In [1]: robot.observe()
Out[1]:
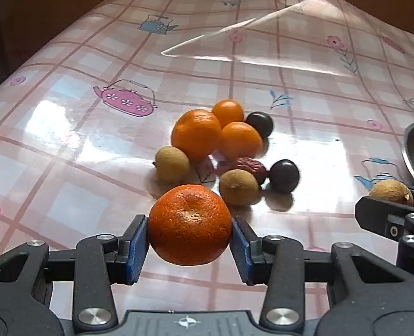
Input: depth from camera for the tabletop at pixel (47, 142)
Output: It's about 21.3 centimeters away.
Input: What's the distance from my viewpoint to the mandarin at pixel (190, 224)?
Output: About 12.1 centimeters.
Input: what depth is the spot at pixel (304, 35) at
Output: That's 35.9 centimeters.
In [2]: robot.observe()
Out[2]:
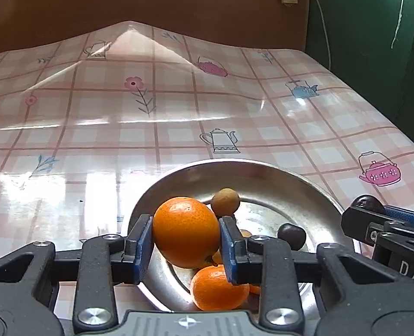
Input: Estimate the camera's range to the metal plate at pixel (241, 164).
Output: About 29.5 centimeters from the camera.
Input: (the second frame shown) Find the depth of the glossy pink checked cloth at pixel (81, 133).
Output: Maybe 35.6 centimeters.
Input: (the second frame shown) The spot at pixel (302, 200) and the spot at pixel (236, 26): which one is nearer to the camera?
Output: I'd say the spot at pixel (302, 200).
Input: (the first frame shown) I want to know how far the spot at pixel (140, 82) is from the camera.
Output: Maybe 28.9 centimeters.
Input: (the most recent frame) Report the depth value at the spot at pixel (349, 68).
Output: About 87.8 centimeters from the camera.
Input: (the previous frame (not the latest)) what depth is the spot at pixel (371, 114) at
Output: It's 28.7 centimeters away.
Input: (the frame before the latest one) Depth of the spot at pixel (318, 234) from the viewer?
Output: 17.9 centimeters.
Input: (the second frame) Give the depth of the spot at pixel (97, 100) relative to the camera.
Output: About 40.0 centimeters from the camera.
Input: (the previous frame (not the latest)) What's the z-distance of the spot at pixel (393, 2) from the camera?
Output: About 73.1 centimeters.
